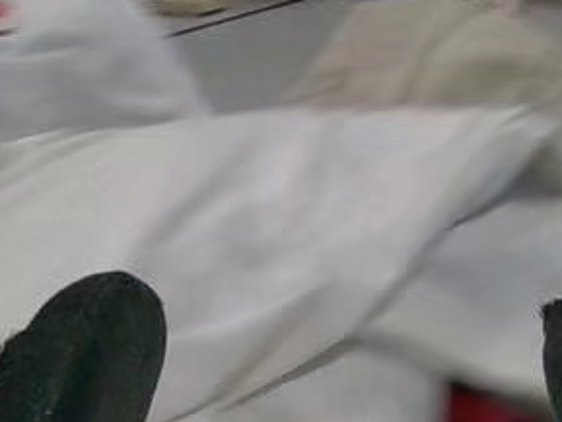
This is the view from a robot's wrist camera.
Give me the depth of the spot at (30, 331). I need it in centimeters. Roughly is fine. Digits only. 9
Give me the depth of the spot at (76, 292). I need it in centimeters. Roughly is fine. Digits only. 9
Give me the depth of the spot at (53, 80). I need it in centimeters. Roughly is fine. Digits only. 29
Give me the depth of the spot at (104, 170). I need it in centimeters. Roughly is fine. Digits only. 25
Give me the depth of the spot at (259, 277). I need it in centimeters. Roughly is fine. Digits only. 22
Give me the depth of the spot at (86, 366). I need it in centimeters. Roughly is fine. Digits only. 8
